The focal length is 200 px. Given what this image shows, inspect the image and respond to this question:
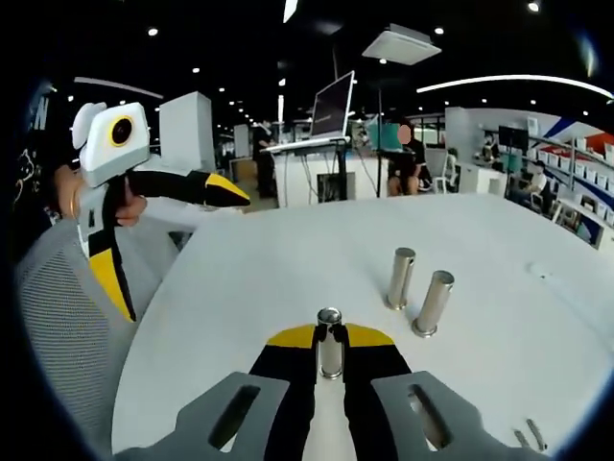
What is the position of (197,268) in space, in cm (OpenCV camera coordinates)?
(-18.9, 5.3, 27.2)

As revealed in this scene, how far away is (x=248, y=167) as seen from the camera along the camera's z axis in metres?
4.224

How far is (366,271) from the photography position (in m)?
0.258

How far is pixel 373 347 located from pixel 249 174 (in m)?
4.703

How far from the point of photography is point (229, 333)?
0.168 m

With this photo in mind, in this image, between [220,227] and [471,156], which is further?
[471,156]

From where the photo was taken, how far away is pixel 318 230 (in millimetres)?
380

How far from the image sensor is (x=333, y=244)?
33.1 centimetres

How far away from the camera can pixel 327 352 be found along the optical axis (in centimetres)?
11.5

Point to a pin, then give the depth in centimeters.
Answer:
(330, 348), 11.3 centimeters

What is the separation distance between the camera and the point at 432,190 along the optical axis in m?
2.011

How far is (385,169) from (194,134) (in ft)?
10.754

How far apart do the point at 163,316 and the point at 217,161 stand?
4.800 metres

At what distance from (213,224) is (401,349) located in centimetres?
45.4

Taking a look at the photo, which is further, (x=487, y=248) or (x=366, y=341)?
(x=487, y=248)

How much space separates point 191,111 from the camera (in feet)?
8.692

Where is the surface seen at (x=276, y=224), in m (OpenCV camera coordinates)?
(-0.088, -0.021, 0.419)

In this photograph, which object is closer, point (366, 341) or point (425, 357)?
point (366, 341)
